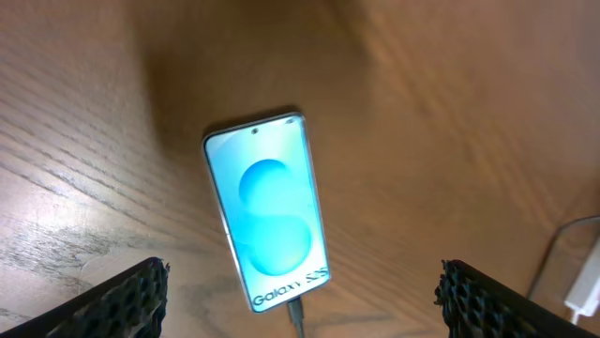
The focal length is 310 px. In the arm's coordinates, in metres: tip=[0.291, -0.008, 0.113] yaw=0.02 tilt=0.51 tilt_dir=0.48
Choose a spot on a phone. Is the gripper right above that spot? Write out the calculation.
Phone: at (257, 151)
Spot straight below the gripper: (218, 180)
Gap right in the image ≈ 0.026 m
Gap up in the image ≈ 0.017 m
Image right, in the arm's axes = (cos(yaw), sin(yaw)) = (cos(0.02), sin(0.02)) = (1.000, 0.020)
Image up, in the arm's axes = (-sin(yaw), cos(yaw)) = (-0.020, 1.000)
Move = gap right × image right + gap up × image up = 0.026 × (1.000, 0.020) + 0.017 × (-0.020, 1.000) = (0.026, 0.018) m
Goal = tip + move = (0.291, -0.008) + (0.026, 0.018) = (0.317, 0.010) m
Distance to move = √(0.026² + 0.018²) = 0.032 m
Lined up (within 0.02 m)? 0.032 ≥ 0.02, so no
